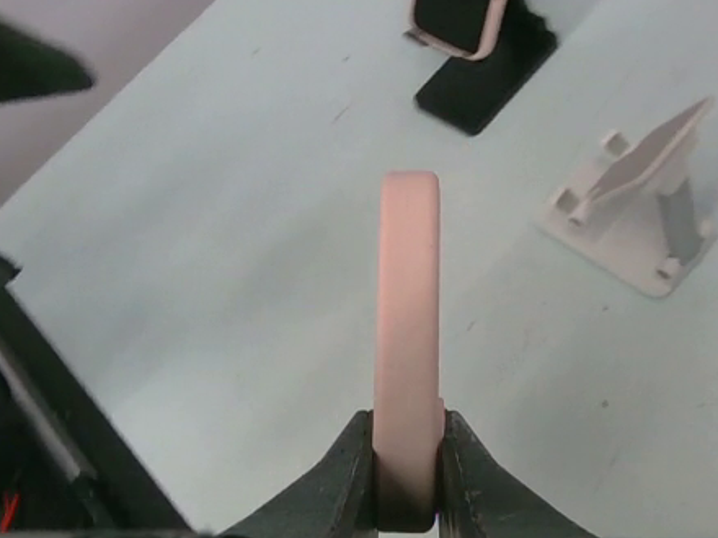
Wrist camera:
1. Width of the pink-cased phone @ [408, 405] please. No need to be exact.
1 centimetre
2. what is distance between the black stand @ [465, 95] and the pink-cased phone @ [408, 405]
No need to be exact.
46 centimetres
3. Pick the farther one: the pink-cased phone @ [408, 405] or the black stand @ [465, 95].
The black stand
